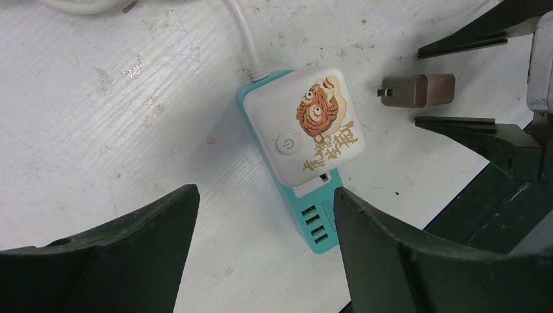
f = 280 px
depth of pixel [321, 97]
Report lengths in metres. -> ~0.152 metres
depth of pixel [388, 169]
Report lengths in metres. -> ~0.287 metres
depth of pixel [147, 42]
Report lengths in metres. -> ~0.203 metres
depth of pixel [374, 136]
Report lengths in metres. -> ~0.273 metres
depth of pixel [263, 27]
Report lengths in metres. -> ~0.222 metres
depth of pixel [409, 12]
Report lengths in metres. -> ~0.252 metres
